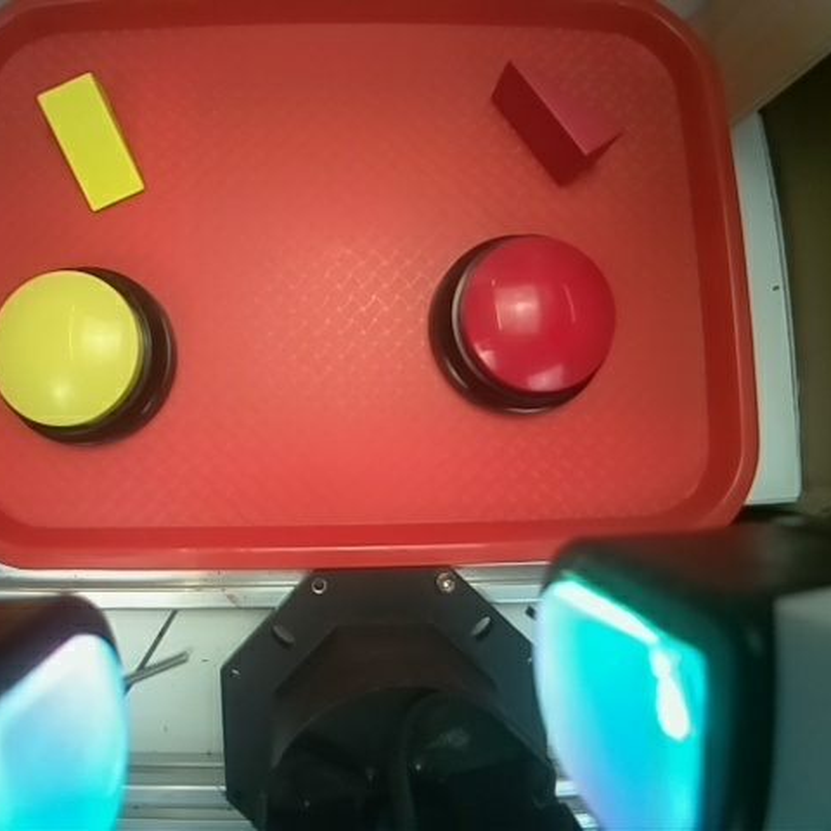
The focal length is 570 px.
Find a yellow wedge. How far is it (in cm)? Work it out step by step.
Pixel: (89, 139)
Edge pixels: (65, 84), (118, 202)
Span in the image = sqrt((118 - 65)^2 + (202 - 84)^2) = 129 px
Physical span ≈ 6.8 cm
Depth = focal length * physical span / span in the image = 570 * 6.8 / 129 = 30.0 cm
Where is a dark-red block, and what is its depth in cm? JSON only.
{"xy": [551, 123], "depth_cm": 27.4}
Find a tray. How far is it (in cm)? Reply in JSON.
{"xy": [331, 485], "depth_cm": 28.3}
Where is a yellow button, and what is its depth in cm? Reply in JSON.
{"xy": [77, 350], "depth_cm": 25.2}
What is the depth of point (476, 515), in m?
0.283
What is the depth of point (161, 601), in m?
0.285
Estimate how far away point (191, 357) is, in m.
0.287
